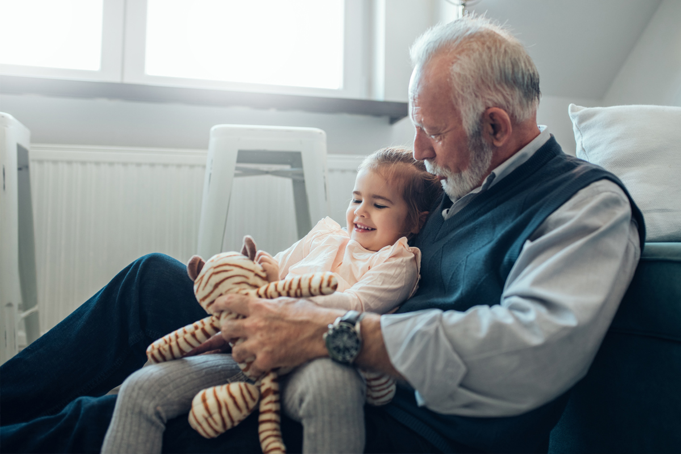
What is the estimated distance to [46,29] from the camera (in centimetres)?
191

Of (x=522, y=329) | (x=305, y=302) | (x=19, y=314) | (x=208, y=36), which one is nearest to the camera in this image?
(x=522, y=329)

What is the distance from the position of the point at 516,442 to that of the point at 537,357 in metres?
0.16

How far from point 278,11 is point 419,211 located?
5.08 feet

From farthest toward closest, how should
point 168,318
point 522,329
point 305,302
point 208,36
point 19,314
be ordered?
point 208,36, point 19,314, point 168,318, point 305,302, point 522,329

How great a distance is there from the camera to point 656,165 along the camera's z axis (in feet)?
2.94

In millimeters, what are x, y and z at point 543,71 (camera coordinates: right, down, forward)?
(969, -740, 2164)

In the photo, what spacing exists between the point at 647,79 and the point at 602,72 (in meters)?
0.21

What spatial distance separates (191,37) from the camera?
2.05m

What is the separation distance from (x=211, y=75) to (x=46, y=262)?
1.04 metres

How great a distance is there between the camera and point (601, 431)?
0.67 m

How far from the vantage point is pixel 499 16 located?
202 cm

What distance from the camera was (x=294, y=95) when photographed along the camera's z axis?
6.17 feet

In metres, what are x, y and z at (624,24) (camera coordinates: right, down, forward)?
(1.27, -0.91, 2.04)

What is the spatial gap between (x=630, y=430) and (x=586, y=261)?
0.81 feet

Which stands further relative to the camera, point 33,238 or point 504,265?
point 33,238

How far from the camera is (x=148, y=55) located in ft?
6.56

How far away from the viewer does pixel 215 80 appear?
2.03 m

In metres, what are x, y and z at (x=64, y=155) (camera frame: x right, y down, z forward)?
(-1.05, -0.27, 1.73)

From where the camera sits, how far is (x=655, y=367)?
0.60 metres

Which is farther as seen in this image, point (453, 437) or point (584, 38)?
point (584, 38)

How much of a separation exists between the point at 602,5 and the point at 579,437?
77.8 inches
